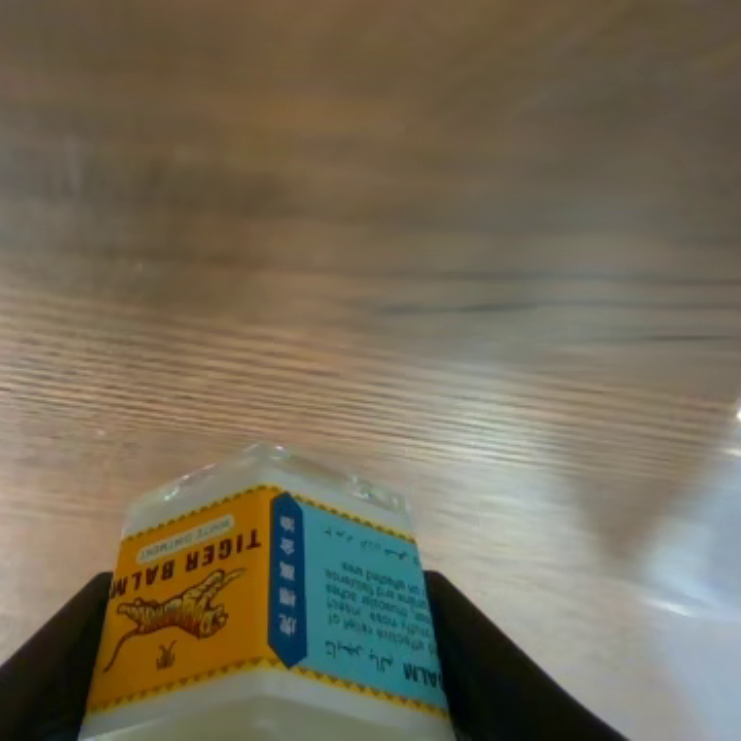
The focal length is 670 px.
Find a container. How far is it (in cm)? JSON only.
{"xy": [266, 641], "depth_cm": 6.5}
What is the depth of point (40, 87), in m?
0.10
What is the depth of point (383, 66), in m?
0.10
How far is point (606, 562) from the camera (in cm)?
16.3
